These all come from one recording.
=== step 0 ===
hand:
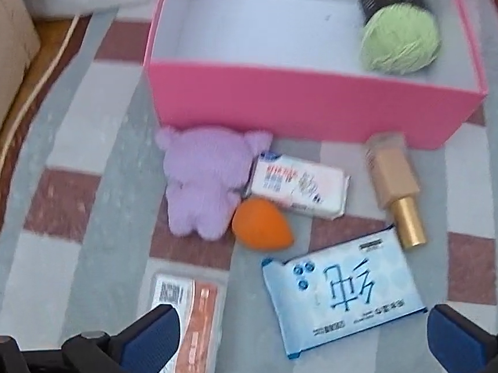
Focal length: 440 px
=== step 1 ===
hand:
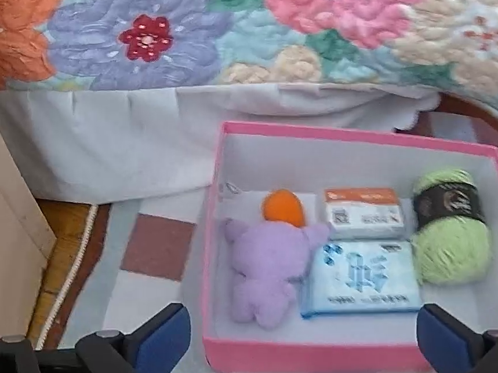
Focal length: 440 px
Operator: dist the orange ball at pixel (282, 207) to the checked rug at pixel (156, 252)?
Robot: 13.6 centimetres
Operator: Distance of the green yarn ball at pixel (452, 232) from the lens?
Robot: 39.7 centimetres
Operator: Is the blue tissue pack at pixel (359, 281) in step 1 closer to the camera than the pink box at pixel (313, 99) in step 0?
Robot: no
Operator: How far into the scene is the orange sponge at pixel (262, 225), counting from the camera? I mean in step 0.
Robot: 34.4 centimetres
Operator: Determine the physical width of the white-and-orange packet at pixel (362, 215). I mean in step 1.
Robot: 5.5 centimetres
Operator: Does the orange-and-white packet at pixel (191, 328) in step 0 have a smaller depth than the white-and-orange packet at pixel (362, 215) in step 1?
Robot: yes
